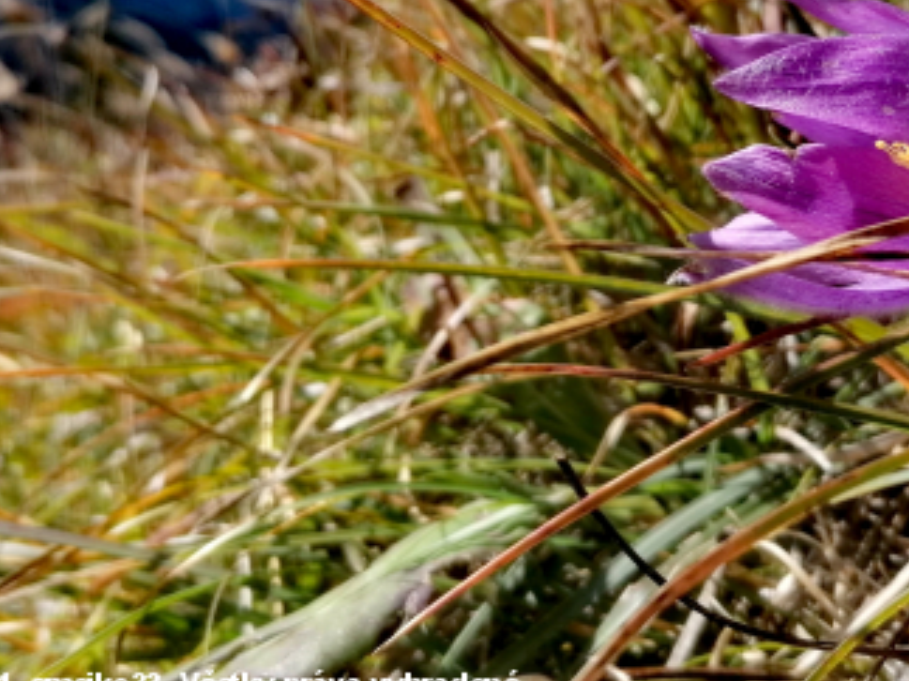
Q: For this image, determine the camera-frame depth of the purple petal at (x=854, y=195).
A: About 19.6 centimeters.
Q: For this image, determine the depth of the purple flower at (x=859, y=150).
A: About 19.6 centimeters.
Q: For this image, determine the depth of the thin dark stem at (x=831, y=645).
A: About 21.2 centimeters.
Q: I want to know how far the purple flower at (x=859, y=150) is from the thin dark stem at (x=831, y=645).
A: approx 6.9 centimeters
